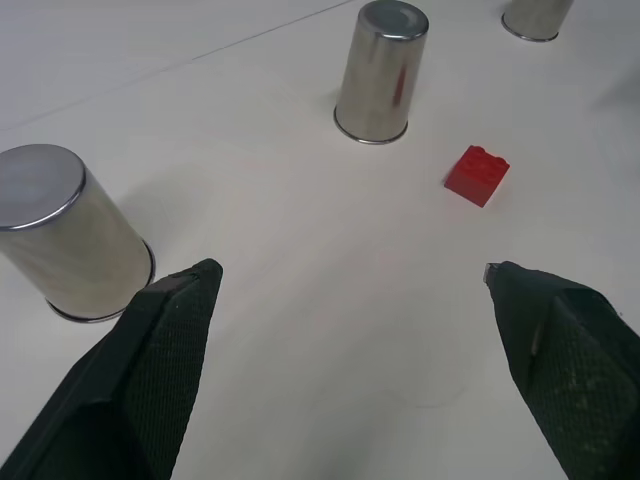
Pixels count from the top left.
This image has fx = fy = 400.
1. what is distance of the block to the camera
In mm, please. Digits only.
265
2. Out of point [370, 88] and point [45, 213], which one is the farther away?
point [370, 88]
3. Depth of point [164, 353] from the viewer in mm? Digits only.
68
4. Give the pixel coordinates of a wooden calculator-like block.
Not found
